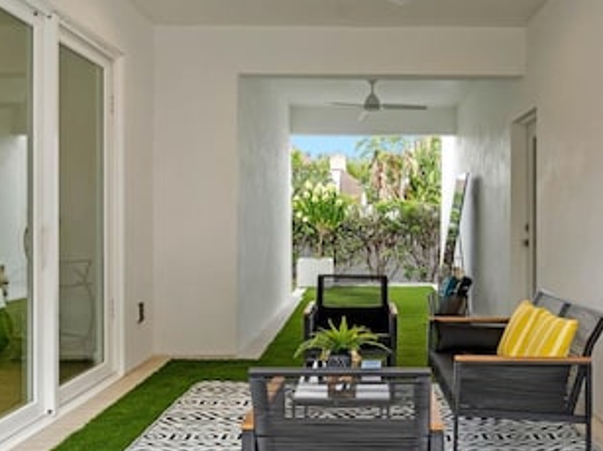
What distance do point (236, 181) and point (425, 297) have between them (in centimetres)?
560

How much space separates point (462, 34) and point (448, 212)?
5.94 meters

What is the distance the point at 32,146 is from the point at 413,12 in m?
3.07

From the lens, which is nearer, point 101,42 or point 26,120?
point 26,120

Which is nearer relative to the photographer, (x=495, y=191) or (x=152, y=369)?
(x=152, y=369)

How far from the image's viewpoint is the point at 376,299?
17.3 feet

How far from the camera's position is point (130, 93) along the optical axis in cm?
563

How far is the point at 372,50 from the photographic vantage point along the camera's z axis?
6.03 m

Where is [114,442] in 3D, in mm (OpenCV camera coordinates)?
(-986, 1162, 3874)

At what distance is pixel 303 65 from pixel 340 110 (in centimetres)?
482

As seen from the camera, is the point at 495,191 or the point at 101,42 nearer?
the point at 101,42

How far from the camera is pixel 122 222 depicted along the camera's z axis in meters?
5.50

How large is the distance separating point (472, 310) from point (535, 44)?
4.13 m

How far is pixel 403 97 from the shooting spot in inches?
378

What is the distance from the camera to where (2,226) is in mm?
3847

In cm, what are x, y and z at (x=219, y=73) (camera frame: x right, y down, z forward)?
(-71, -134, 618)

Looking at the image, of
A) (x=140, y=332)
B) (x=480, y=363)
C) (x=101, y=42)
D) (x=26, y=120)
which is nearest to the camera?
(x=480, y=363)

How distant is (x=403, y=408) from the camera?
211 centimetres

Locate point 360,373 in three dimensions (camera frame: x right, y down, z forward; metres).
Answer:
(0.18, 0.44, 2.07)

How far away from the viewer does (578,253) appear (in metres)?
4.46

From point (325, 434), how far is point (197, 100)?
178 inches

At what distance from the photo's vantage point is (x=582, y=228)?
172 inches

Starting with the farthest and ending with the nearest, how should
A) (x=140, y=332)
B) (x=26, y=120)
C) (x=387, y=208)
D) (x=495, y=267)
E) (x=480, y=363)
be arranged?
1. (x=387, y=208)
2. (x=495, y=267)
3. (x=140, y=332)
4. (x=26, y=120)
5. (x=480, y=363)
